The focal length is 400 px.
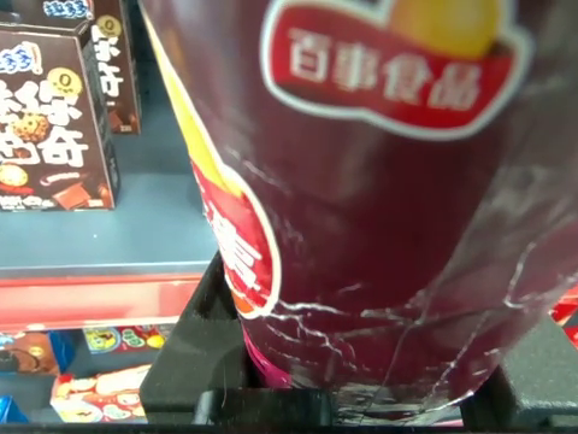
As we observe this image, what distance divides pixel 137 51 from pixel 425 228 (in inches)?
20.17

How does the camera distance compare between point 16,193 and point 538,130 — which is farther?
point 16,193

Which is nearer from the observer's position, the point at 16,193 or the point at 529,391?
the point at 529,391

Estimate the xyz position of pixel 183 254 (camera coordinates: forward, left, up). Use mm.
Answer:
(327, 85, -31)

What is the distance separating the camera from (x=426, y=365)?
0.062 meters

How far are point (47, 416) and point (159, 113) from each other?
1.522 ft

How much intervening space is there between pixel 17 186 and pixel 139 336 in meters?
0.403

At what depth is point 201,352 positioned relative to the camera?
7.7 centimetres

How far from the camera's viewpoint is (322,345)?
61 mm

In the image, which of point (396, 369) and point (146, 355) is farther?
point (146, 355)

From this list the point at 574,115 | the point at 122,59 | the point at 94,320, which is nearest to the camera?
the point at 574,115

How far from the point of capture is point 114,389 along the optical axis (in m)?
0.556

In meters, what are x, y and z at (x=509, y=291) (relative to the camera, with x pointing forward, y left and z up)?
(0.049, -0.029, -0.010)

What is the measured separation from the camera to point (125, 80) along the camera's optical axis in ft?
1.354

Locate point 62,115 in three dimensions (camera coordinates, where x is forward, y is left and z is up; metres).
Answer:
(0.293, 0.161, 0.072)

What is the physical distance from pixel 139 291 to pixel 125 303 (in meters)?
0.014

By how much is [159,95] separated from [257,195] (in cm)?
51.4

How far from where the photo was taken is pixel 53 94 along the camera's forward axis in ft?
0.930

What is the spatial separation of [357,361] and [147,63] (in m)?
0.504

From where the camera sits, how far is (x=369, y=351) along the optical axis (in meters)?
0.060

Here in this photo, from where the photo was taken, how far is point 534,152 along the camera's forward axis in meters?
0.035

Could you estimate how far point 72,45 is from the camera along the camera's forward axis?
266 mm

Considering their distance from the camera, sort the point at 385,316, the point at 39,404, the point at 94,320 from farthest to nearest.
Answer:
the point at 39,404, the point at 94,320, the point at 385,316
